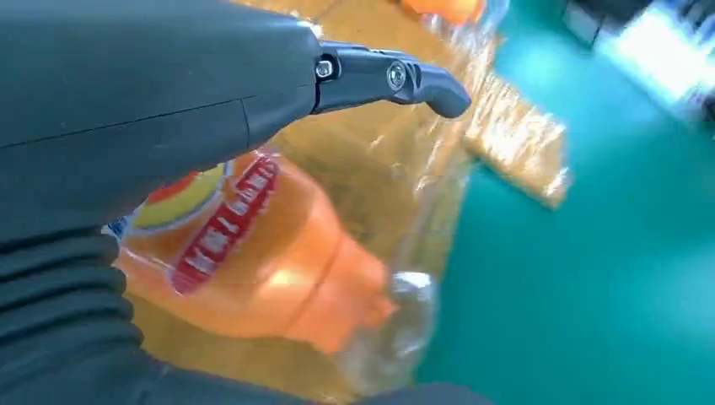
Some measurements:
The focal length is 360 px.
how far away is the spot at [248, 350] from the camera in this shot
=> It's roughly 0.134 metres from the lens.
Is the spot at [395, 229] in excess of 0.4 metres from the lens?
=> no
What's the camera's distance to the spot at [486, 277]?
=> The spot at [486, 277] sits about 0.191 metres away.
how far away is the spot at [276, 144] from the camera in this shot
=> Roughly 0.164 metres from the viewpoint.
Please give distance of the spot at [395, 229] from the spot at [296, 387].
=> 0.081 metres
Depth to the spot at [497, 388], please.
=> 0.172 metres, roughly.
